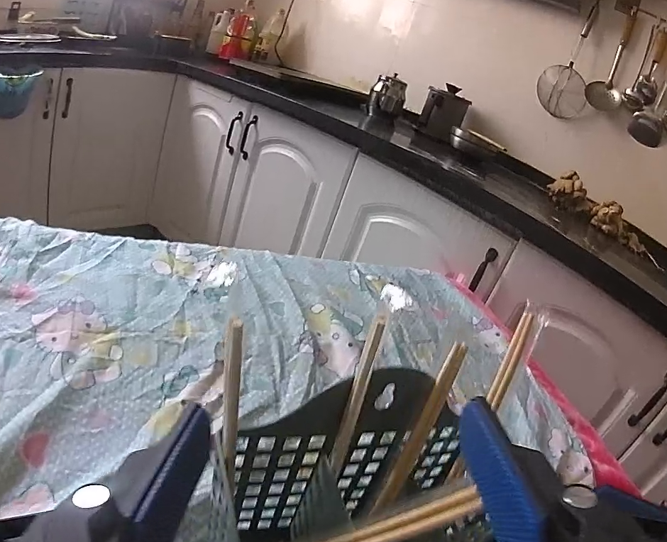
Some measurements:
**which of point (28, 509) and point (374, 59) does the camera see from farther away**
Point (374, 59)

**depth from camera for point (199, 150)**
About 1.298 metres

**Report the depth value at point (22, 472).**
About 0.228 metres

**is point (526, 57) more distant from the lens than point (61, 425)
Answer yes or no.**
Yes

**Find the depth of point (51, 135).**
About 1.101 metres

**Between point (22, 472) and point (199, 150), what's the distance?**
About 1.206 metres

